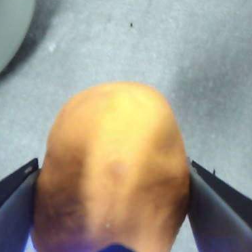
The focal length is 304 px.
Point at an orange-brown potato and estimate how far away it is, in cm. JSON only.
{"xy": [110, 170], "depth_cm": 9.4}
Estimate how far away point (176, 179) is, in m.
0.11
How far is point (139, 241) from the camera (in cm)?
9.2
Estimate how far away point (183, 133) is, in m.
0.29
